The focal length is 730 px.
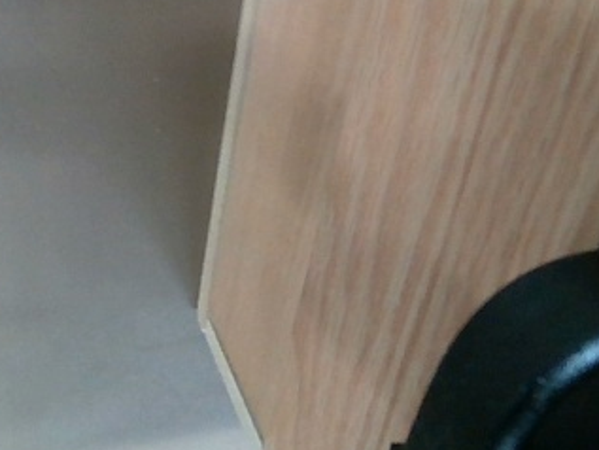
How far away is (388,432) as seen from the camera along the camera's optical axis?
0.617 feet

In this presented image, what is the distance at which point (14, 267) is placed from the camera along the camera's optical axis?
36.5cm

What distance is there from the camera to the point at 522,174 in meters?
0.146

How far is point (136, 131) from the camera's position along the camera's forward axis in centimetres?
34.9

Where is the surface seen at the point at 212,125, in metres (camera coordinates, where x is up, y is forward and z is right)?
(0.050, 0.364, -0.044)

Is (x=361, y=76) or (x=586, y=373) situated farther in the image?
(x=361, y=76)

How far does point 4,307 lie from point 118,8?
6.76 inches

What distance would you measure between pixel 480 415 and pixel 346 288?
96 mm

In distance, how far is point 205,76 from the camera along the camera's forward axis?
0.347 metres

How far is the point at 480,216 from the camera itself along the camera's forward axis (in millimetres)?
157

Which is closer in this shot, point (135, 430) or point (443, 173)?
point (443, 173)

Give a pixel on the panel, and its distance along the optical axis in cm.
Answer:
(497, 97), 15.2 cm

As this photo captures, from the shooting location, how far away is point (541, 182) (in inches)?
5.58

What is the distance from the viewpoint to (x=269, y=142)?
320 millimetres

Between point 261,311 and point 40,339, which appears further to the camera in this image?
point 40,339

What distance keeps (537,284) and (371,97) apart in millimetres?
92

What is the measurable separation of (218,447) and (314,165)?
30.0cm

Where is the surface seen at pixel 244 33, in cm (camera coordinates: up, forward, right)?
(8.9, 33.5, -2.6)
